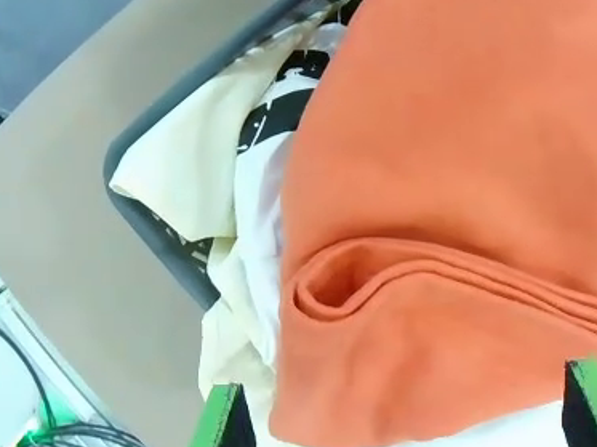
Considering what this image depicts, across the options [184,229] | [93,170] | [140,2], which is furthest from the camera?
[93,170]

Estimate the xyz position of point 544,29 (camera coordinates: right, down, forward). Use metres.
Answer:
(0.077, -0.062, 0.164)

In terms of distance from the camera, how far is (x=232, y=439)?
0.120 metres

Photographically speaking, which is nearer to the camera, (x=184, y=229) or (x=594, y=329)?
(x=594, y=329)

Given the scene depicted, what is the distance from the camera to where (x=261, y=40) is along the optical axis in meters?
0.249

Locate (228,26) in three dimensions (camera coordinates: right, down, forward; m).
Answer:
(-0.047, -0.124, 0.355)

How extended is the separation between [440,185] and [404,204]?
0.014 metres

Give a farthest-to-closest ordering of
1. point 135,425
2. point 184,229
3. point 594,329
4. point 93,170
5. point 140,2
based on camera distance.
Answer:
point 135,425, point 93,170, point 140,2, point 184,229, point 594,329

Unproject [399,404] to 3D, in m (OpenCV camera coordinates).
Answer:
(0.037, 0.069, 0.211)

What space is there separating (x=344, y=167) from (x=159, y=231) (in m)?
0.115

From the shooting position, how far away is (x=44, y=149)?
1.318 ft

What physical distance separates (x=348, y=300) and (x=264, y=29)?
0.123 metres

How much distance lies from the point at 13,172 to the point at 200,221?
0.245 metres

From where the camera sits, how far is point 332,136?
187 millimetres

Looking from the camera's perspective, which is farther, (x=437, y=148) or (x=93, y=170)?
(x=93, y=170)

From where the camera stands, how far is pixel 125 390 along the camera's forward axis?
46.3 centimetres

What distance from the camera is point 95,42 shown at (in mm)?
368

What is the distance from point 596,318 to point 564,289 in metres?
0.016

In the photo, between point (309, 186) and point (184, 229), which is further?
point (184, 229)

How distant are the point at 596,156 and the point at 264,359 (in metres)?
0.167

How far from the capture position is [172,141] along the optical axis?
0.788ft

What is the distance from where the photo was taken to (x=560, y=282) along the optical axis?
0.190 metres

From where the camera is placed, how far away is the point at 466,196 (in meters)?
0.189
